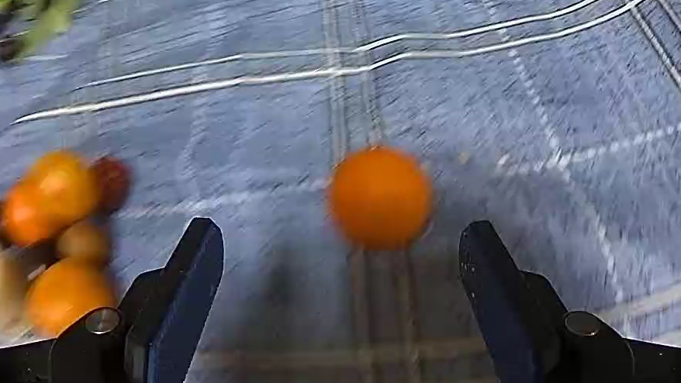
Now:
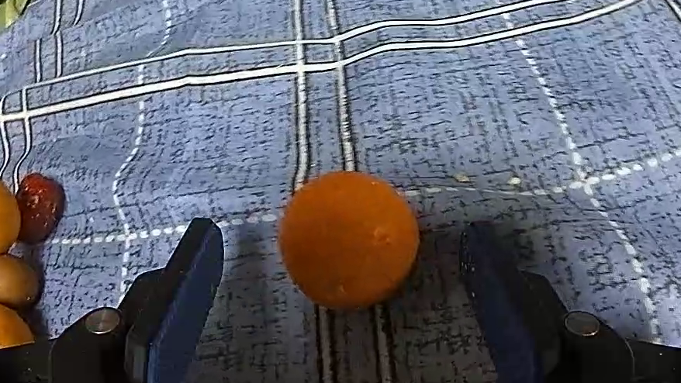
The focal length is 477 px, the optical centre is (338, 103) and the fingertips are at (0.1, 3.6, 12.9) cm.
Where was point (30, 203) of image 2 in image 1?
[106, 179]
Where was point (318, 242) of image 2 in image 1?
[357, 197]
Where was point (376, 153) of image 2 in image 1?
[397, 137]
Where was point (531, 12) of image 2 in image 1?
[522, 28]
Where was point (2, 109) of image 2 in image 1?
[68, 103]
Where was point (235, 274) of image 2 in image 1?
[284, 233]
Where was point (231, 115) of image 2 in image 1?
[278, 109]
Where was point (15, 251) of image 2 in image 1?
[90, 221]
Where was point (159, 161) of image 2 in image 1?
[218, 145]
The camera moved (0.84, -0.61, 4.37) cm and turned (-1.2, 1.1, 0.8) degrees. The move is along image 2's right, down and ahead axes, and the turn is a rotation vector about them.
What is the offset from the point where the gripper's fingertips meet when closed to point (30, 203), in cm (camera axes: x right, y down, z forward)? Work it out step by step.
Match in image 1: (106, 179)
Lens distortion: too large to triangulate
Estimated depth ≈ 15.5 cm
Right of the camera ≈ -12.0 cm
Down from the camera ≈ 3.9 cm
Offset = (right, down, depth) − fingertips = (-12.0, 3.9, 15.5) − (0.1, 3.6, 12.9) = (-12.1, 0.3, 2.6) cm
Would the fingertips close on that exact spot? no
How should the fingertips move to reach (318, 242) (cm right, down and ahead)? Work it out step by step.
Match in image 1: (357, 197)
Lens distortion: small
Corrected for the turn = (357, 197) rotated by (1.2, -1.1, -0.8) degrees = (349, 186)
Shift in y = 186 − 242 = -56 px
Pixels from centre = 186 − 103 = 83 px
Depth = (focal length × move down − pixels from centre × move ahead) ÷ shift = (477 × (-0.61) − 83 × 4.37) ÷ (-56) = (-290.97 − 362.71) ÷ (-56) = -653.68 ÷ (-56) = 11.7 cm
Right of the camera = (x − centre x) × depth ÷ focal length = (318 − 338) × 11.7 ÷ 477 = -0.5 cm
Down from the camera = (y − centre y) × depth ÷ focal length = (242 − 103) × 11.7 ÷ 477 = 3.4 cm
Offset = (right, down, depth) − fingertips = (-0.5, 3.4, 11.7) − (0.1, 3.6, 12.9) = (-0.6, -0.2, -1.2) cm
Would the fingertips close on that exact spot? yes
